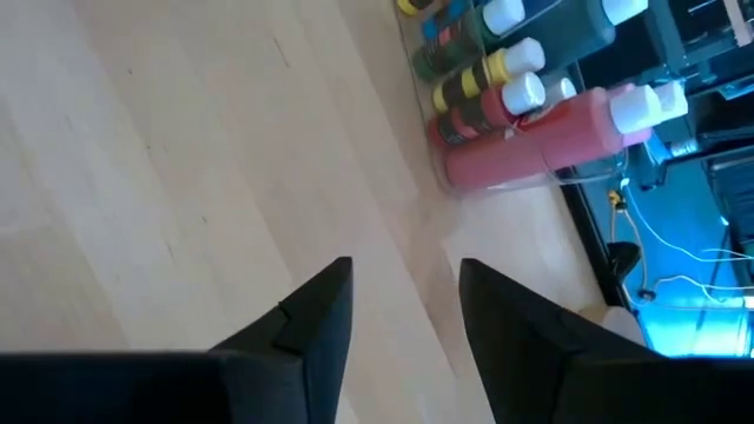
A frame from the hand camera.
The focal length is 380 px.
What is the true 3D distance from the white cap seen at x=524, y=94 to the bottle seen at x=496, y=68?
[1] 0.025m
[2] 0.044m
2

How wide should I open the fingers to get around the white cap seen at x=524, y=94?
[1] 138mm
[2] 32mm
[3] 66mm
2

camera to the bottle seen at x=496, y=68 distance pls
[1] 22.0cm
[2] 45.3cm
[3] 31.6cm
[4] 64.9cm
3

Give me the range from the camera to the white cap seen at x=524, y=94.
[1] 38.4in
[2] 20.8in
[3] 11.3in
3

